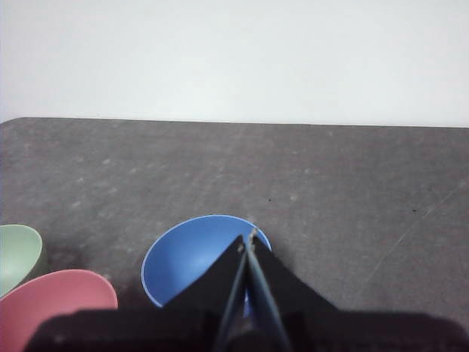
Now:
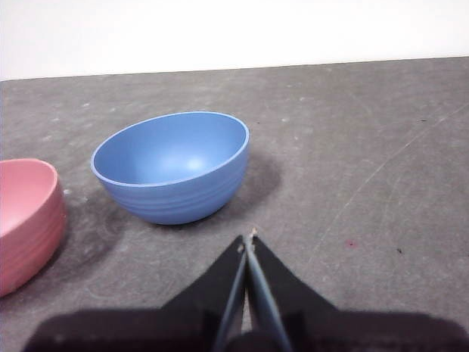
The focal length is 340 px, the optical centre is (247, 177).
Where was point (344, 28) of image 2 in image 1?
[345, 95]
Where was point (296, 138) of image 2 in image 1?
[304, 222]
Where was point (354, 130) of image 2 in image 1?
[354, 217]
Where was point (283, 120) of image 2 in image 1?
[291, 199]
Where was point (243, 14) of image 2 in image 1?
[253, 77]
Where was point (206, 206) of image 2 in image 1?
hidden
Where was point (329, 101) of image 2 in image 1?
[332, 177]
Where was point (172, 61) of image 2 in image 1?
[183, 112]
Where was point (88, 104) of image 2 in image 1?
[108, 161]
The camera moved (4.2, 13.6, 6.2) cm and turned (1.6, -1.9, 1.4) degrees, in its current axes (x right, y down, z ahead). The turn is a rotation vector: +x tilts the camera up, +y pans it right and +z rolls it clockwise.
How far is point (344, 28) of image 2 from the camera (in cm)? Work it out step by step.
Match in image 1: (345, 95)
Lens distortion: small
With the camera's turn undone = (345, 95) rotated by (-1.6, 1.9, -1.4) degrees = (355, 102)
Parallax in y = 102 - 28 = 74 px
Pixels from centre = 102 - 177 = -75 px
Depth = (focal length * move down - pixels from centre * move ahead) / parallax = (340 * 13.6 - (-75) * 6.2) / 74 = (4624 - (-465)) / 74 = 5089 / 74 = 68.8 cm
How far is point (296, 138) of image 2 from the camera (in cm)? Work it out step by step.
Match in image 1: (304, 222)
Lens distortion: small
With the camera's turn undone = (304, 222) rotated by (-1.6, 1.9, -1.4) degrees = (317, 230)
Parallax in y = 230 - 138 = 92 px
Pixels from centre = 230 - 177 = 53 px
Depth = (focal length * move down - pixels from centre * move ahead) / parallax = (340 * 13.6 - 53 * 6.2) / 92 = (4624 - 328.6) / 92 = 4295.4 / 92 = 46.7 cm
